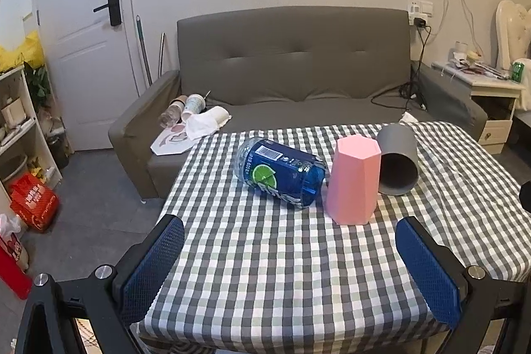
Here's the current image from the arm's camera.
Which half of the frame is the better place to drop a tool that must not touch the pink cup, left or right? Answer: left
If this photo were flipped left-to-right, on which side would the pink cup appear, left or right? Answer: left
